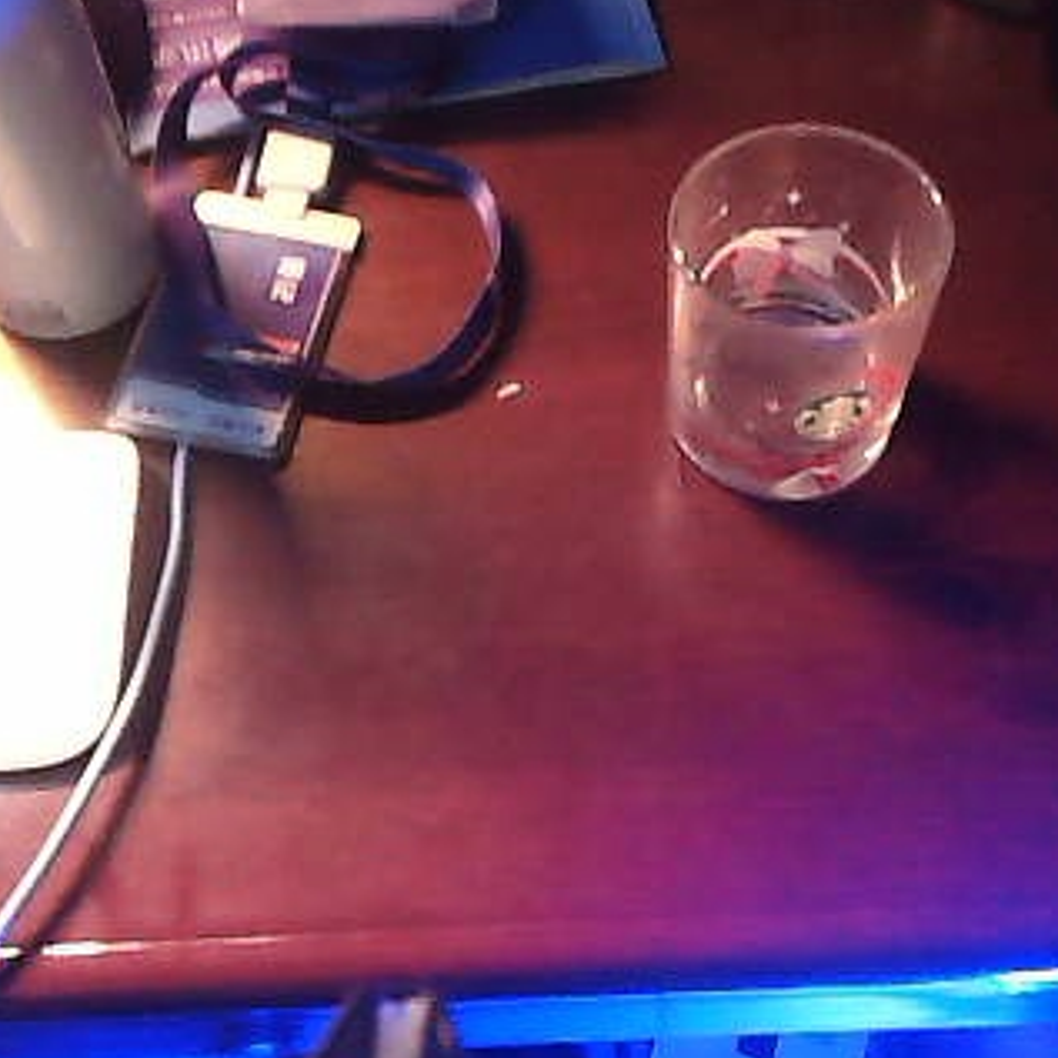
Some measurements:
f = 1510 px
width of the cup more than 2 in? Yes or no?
Yes
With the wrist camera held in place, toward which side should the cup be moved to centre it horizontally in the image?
left
